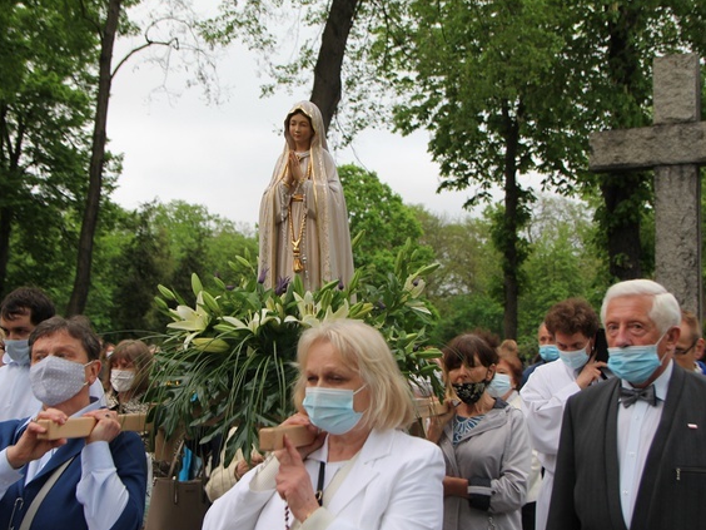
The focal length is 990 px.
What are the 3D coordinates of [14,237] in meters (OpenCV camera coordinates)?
(-11.29, -0.92, 32.68)

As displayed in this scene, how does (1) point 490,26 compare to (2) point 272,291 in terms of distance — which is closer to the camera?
(2) point 272,291

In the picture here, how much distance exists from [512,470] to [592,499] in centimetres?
134

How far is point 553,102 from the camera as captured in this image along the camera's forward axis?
23.0 metres

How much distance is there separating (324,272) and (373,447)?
352 cm

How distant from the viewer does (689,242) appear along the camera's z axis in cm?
935

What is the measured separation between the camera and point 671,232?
31.0 ft

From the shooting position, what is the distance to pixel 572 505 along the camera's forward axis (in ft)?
12.1

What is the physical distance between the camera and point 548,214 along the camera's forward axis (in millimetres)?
56555

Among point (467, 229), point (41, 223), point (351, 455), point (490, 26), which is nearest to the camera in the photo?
point (351, 455)

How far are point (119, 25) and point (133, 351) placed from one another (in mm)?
17240

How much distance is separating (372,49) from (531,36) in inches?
135

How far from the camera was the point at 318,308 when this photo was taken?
4443mm

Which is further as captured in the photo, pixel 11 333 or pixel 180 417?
pixel 11 333

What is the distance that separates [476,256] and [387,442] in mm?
55884

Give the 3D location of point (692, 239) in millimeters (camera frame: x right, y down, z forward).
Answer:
(3147, -232, 9362)

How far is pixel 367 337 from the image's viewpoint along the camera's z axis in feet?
10.7

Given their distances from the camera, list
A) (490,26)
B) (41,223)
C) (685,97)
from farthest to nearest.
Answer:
1. (41,223)
2. (490,26)
3. (685,97)

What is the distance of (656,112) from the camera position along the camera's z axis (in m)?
9.82

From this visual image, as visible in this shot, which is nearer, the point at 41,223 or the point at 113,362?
the point at 113,362

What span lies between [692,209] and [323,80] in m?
6.12

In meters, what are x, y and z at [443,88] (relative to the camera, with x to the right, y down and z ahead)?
(2.28, -4.44, 25.13)

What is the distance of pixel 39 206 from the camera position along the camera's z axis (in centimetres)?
2757
